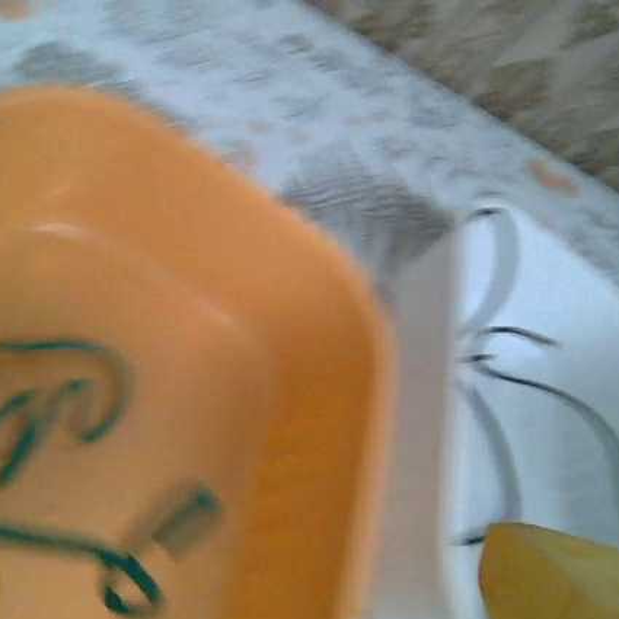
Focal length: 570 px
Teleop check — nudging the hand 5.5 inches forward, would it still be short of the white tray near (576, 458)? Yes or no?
Yes.
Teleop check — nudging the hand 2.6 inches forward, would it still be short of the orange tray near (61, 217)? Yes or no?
Yes.
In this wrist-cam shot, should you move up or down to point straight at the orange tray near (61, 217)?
Nudge it up.
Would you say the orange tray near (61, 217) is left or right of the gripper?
From what I can see, left.
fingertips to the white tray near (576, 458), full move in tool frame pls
Move the gripper 8 inches right, 5 inches down and 8 inches forward.
